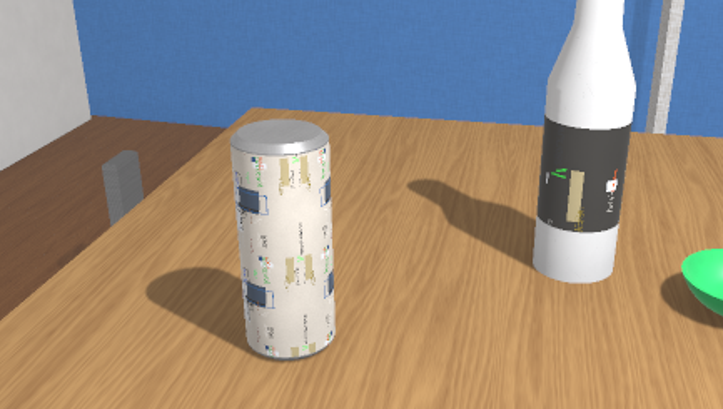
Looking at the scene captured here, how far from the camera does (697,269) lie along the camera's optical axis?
55.4cm

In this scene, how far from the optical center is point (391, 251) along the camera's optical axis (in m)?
0.626

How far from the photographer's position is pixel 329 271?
0.485m

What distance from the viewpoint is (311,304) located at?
1.569 ft

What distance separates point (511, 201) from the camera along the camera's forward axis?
28.12 inches

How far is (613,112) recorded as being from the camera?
20.65 inches

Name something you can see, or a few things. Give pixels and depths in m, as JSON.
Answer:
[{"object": "bottle", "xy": [586, 126], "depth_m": 0.528}, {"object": "can", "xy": [284, 236], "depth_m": 0.457}]

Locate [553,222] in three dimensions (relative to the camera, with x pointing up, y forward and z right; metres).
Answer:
(-0.013, 0.565, 0.135)

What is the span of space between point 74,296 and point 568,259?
33.5 centimetres

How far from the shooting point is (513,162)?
805mm

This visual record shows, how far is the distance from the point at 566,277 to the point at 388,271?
0.129 meters

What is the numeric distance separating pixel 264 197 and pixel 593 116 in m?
0.222

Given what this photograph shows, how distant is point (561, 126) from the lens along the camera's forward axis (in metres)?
0.538

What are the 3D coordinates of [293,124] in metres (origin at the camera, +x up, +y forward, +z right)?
(0.045, 0.473, -0.037)
